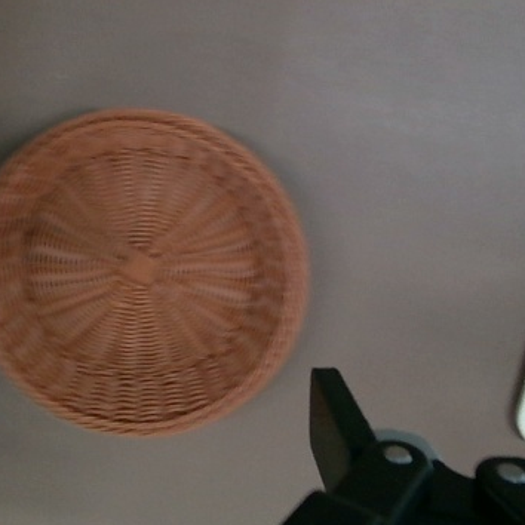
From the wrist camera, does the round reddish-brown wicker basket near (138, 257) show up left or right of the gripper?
left
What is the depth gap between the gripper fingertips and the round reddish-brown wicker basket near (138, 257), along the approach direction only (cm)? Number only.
36.1
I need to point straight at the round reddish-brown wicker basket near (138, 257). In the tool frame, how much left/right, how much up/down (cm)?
left 6.4 and down 7.7
